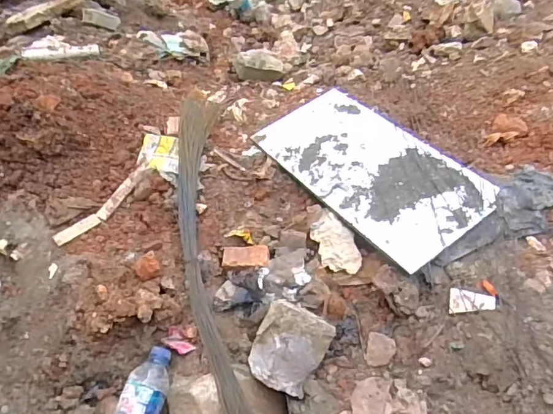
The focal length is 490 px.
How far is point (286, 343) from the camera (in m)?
0.724
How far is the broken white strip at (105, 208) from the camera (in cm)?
93.1
